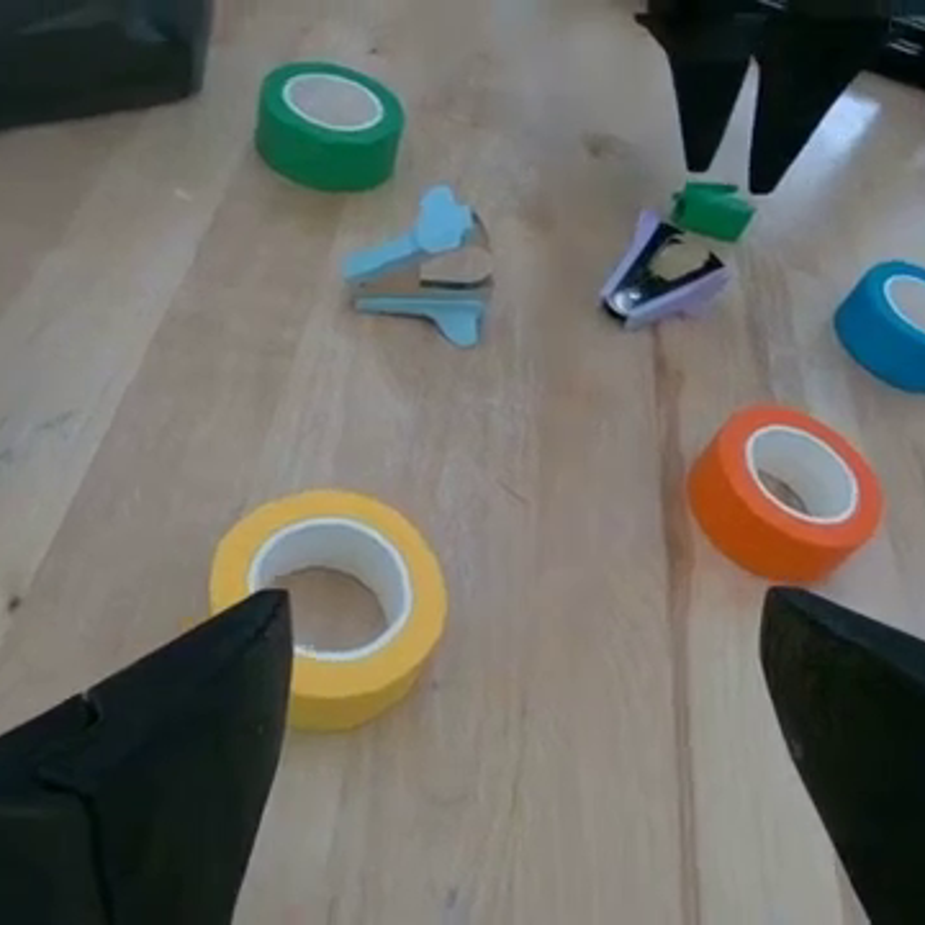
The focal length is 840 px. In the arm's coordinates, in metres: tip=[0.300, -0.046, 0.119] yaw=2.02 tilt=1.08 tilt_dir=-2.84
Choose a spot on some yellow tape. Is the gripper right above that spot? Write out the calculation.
Yellow tape: at (340, 530)
Where the gripper would land: (354, 870)
Offset right in the picture ≈ -0.014 m
Offset up in the picture ≈ 0.081 m
Picture right, in the arm's axes = (cos(yaw), sin(yaw)) = (cos(2.02), sin(2.02)) = (-0.434, 0.901)
Picture up, in the arm's axes = (-sin(yaw), cos(yaw)) = (-0.901, -0.434)
Move = offset right * picture right + offset up * picture up = -0.014 * (-0.434, 0.901) + 0.081 * (-0.901, -0.434) = (-0.067, -0.048) m
New position = tip + move = (0.300, -0.046) + (-0.067, -0.048) = (0.233, -0.094) m
Distance to move = sqrt((-0.067)^2 + (-0.048)^2) = 0.082 m
Lined up (within 0.02 m)? 0.082 >= 0.02, so no
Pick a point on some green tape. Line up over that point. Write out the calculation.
Green tape: at (327, 114)
Where the gripper would land: (354, 870)
Offset right in the picture ≈ -0.039 m
Offset up in the picture ≈ 0.287 m
Picture right, in the arm's axes = (cos(yaw), sin(yaw)) = (cos(2.02), sin(2.02)) = (-0.434, 0.901)
Picture up, in the arm's axes = (-sin(yaw), cos(yaw)) = (-0.901, -0.434)
Move = offset right * picture right + offset up * picture up = -0.039 * (-0.434, 0.901) + 0.287 * (-0.901, -0.434) = (-0.242, -0.160) m
New position = tip + move = (0.300, -0.046) + (-0.242, -0.160) = (0.058, -0.206) m
Distance to move = sqrt((-0.242)^2 + (-0.160)^2) = 0.290 m
Lined up before the move (within 0.02 m)? 0.290 >= 0.02, so no
